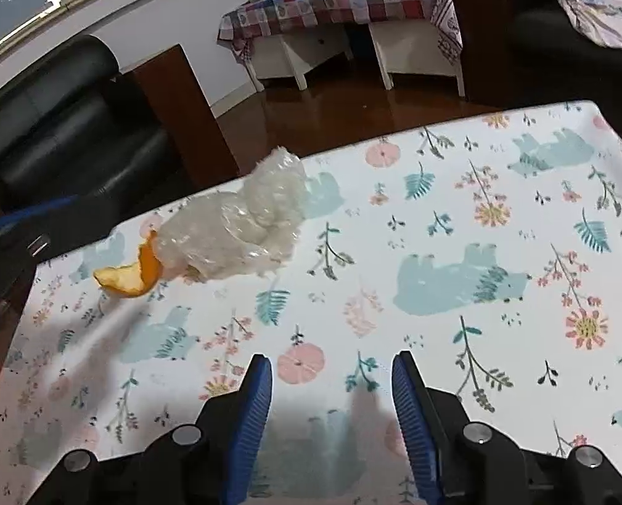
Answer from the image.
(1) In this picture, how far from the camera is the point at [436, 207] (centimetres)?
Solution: 20.9
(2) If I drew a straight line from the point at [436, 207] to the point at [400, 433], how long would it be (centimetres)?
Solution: 12.9
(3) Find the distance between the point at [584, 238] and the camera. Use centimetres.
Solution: 15.9
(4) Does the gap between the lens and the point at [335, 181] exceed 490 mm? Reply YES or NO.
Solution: NO.
